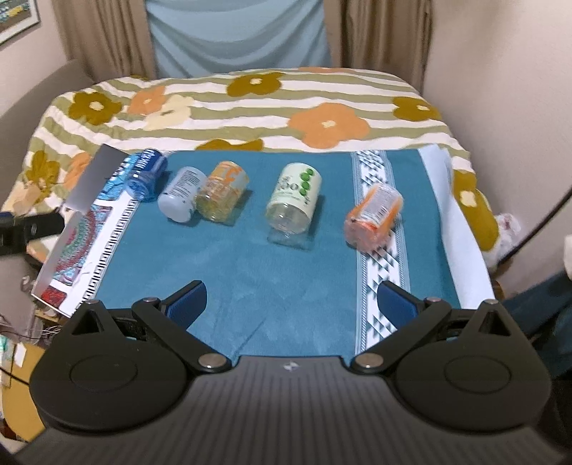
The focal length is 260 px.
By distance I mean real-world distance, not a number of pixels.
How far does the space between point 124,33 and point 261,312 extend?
1.757 metres

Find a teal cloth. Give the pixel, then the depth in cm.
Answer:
(250, 272), 34.9 cm

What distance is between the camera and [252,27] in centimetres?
126.9

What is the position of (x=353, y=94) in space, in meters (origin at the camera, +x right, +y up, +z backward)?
(0.266, 0.528, -1.014)

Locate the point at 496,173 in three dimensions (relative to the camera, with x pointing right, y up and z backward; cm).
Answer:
(72.5, 16.4, -72.2)

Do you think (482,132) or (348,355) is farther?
(482,132)

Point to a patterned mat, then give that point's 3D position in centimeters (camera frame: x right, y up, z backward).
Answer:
(82,243), at (-39.1, -4.5, -38.9)

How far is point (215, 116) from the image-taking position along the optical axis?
38.32 inches

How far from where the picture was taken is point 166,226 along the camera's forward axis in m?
0.407

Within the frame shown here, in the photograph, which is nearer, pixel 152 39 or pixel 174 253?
pixel 174 253

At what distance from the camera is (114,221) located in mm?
422

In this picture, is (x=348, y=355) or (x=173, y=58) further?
(x=173, y=58)

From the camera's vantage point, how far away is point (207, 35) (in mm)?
1291

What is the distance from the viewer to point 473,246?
10.82 inches

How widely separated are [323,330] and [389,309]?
197mm

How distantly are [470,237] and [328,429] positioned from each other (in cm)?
33.4

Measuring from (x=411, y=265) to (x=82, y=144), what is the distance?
1.314m

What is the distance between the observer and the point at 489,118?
71.6 cm

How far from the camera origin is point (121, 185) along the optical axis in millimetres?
485
